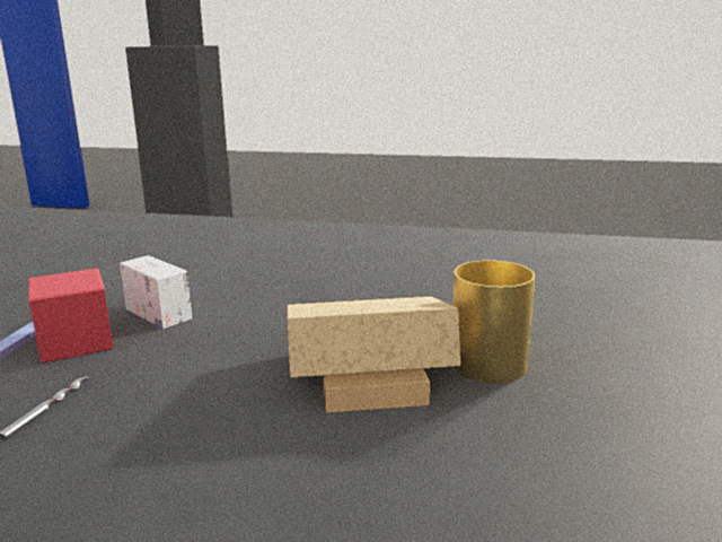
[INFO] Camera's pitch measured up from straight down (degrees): 70
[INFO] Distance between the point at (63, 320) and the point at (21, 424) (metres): 0.104
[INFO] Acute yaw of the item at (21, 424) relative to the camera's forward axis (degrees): 18
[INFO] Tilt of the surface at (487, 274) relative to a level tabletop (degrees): 90
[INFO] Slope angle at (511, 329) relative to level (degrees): 90
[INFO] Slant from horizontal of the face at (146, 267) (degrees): 1
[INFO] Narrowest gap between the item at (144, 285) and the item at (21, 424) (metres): 0.095
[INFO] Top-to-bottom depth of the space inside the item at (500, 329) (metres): 0.068
